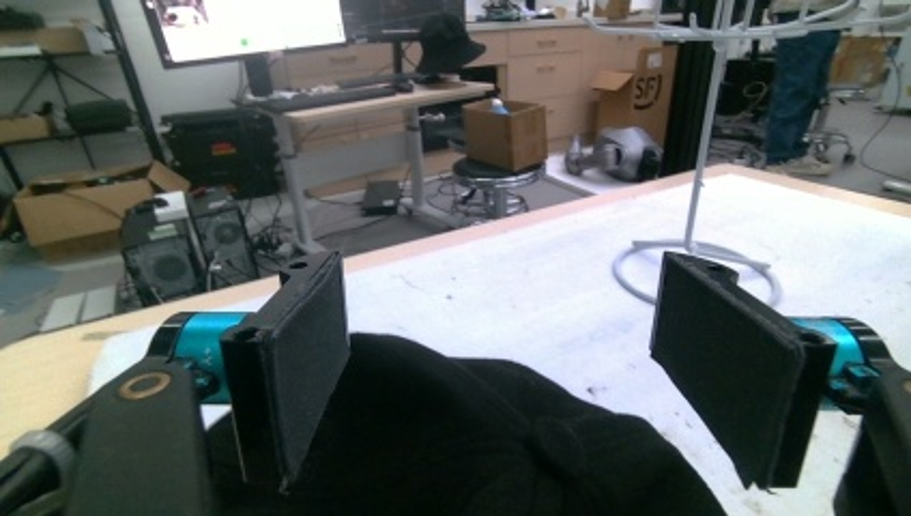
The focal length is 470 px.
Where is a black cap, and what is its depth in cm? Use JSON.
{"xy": [450, 50], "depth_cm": 164.2}
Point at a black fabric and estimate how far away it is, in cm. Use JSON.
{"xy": [456, 435], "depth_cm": 15.2}
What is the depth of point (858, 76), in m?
3.732
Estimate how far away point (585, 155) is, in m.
2.652
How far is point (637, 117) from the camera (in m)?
2.943
